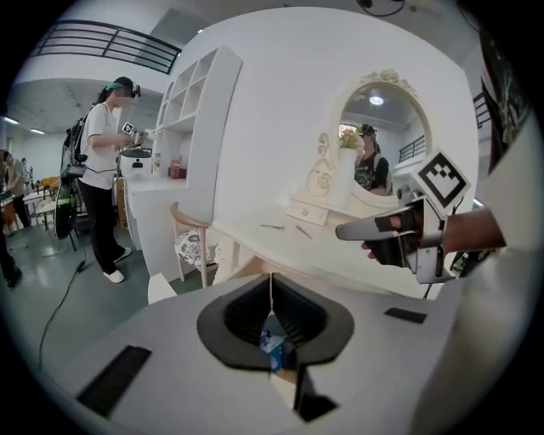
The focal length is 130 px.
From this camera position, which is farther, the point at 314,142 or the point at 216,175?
the point at 216,175

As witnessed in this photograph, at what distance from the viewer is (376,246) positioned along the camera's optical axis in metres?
0.16

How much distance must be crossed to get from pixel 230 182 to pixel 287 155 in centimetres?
46.1

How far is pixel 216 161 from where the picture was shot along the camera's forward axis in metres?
0.91

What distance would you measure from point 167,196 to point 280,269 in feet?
2.58

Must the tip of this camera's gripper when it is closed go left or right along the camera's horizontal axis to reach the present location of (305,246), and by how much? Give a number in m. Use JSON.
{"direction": "right", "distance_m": 0.083}

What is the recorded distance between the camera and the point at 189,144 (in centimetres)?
108.9

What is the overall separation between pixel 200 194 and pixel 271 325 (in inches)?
36.86

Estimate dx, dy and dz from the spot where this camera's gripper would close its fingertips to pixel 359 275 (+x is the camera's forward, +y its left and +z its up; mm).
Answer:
(127, -191, -83)

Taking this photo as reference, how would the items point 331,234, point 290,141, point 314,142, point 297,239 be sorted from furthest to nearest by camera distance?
point 290,141, point 314,142, point 331,234, point 297,239

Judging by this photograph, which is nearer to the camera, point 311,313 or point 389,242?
point 311,313

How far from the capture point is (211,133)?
78.3 cm

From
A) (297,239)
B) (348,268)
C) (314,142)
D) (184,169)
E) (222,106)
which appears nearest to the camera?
(348,268)

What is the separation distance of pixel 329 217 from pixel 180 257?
0.82 m

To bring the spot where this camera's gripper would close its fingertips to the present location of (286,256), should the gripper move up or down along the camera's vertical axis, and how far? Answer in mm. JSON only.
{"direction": "down", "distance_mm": 39}

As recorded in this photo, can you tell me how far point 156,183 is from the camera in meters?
0.72

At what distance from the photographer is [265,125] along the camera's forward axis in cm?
69.3

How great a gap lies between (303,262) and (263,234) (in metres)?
0.13

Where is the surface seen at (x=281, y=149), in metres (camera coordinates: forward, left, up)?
(0.670, -0.060, 0.369)

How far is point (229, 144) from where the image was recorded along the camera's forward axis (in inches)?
33.65

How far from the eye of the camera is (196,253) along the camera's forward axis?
65.2cm

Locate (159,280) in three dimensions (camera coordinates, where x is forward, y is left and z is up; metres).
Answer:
(0.164, 0.192, -0.114)

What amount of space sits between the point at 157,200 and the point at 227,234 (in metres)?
0.63

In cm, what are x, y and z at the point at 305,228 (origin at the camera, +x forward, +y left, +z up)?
(45.5, -12.5, -4.9)

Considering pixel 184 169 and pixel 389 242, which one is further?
pixel 184 169

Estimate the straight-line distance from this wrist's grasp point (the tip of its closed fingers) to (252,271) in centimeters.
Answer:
26.4

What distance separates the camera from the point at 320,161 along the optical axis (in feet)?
1.86
